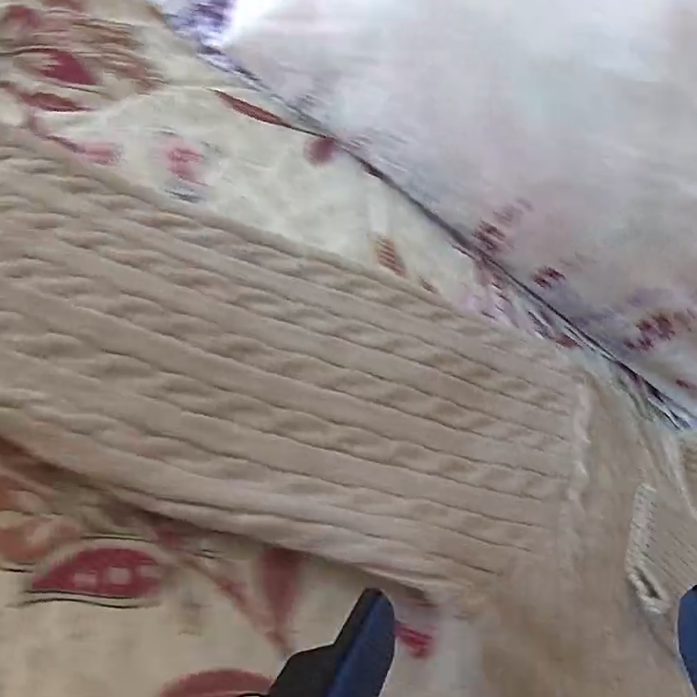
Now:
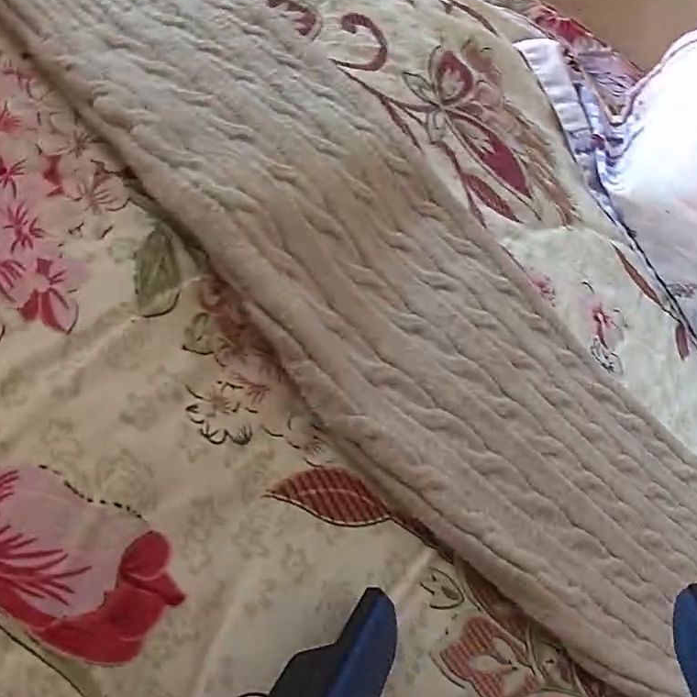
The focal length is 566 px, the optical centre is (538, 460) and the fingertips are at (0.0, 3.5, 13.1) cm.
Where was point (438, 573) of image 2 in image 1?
out of view
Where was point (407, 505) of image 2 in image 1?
out of view
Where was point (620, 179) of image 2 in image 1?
[227, 31]
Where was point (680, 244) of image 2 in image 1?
[281, 59]
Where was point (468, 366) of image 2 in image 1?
out of view
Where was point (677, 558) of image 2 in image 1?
[285, 358]
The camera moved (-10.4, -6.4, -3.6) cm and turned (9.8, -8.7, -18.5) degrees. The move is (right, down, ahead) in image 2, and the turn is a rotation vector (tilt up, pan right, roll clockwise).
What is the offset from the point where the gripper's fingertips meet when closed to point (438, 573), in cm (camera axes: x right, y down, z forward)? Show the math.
Match in image 1: out of view, so can't triangulate
Depth ≈ 14.6 cm
Right of the camera = (x - centre x) × depth / focal length = (438 - 538) × 14.6 / 566 = -2.6 cm
Down from the camera = (y - centre y) × depth / focal length = (573 - 460) × 14.6 / 566 = 2.9 cm
From the fingertips = (right, down, depth) - fingertips = (-2.6, 2.9, 14.6) - (0.0, 3.5, 13.1) = (-2.6, -0.6, 1.5) cm
Between the fingers? no
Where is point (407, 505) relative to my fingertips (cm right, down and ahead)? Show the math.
Match in image 1: out of view, so can't triangulate
Depth ≈ 14.2 cm
Right of the camera = (x - centre x) × depth / focal length = (407 - 538) × 14.2 / 566 = -3.3 cm
Down from the camera = (y - centre y) × depth / focal length = (505 - 460) × 14.2 / 566 = 1.1 cm
From the fingertips = (right, down, depth) - fingertips = (-3.3, 1.1, 14.2) - (0.0, 3.5, 13.1) = (-3.3, -2.4, 1.1) cm
Between the fingers? no
